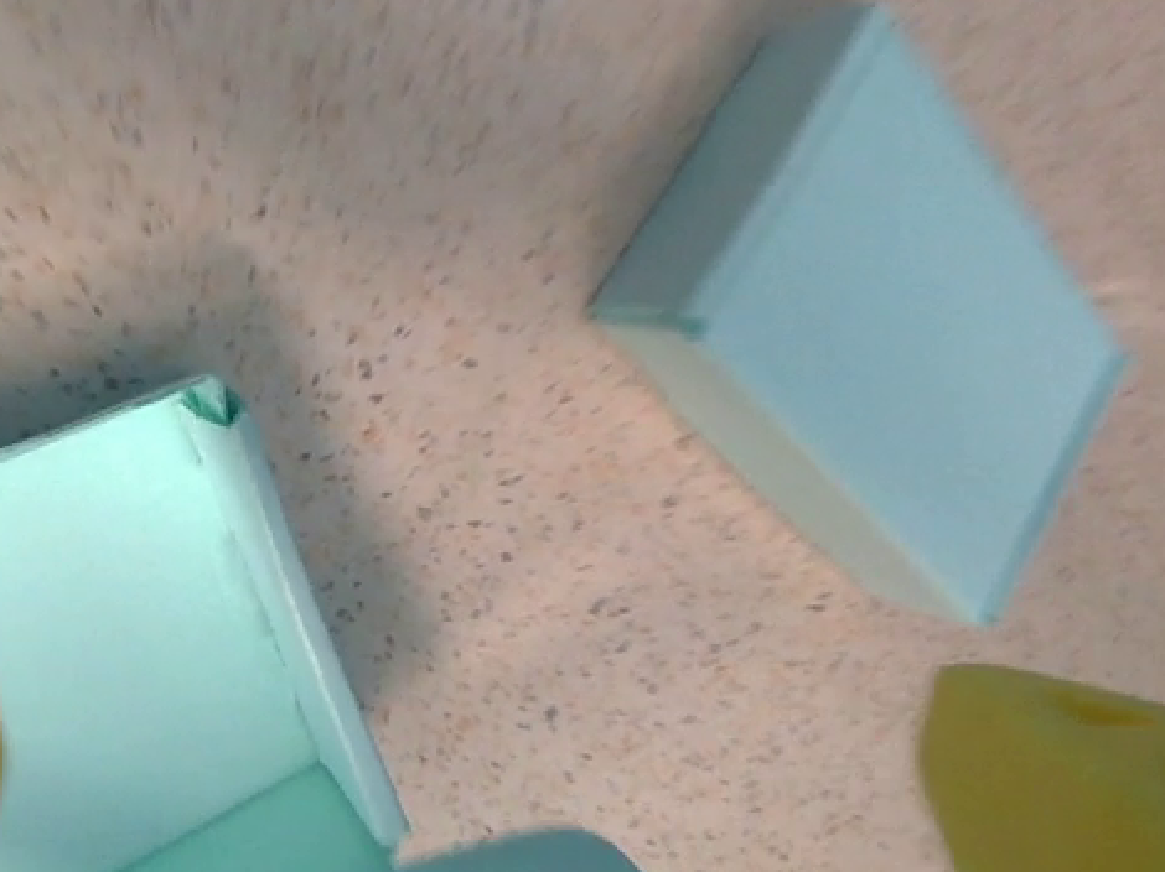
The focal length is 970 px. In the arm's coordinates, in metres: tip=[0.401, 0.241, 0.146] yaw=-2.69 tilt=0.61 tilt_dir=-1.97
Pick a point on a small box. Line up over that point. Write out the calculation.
Small box: at (844, 296)
Where the gripper would land: (165, 477)
Gap right in the picture ≈ 0.162 m
Gap up in the picture ≈ 0.038 m
Picture right, in the arm's axes = (cos(yaw), sin(yaw)) = (cos(-2.69), sin(-2.69)) = (-0.900, -0.436)
Picture up, in the arm's axes = (-sin(yaw), cos(yaw)) = (0.436, -0.900)
Move = gap right × picture right + gap up × picture up = 0.162 × (-0.900, -0.436) + 0.038 × (0.436, -0.900) = (-0.129, -0.105) m
Goal = tip + move = (0.401, 0.241) + (-0.129, -0.105) = (0.272, 0.136) m
Distance to move = √((-0.129)² + (-0.105)²) = 0.166 m
Lined up already (within 0.02 m)? 0.166 ≥ 0.02, so no
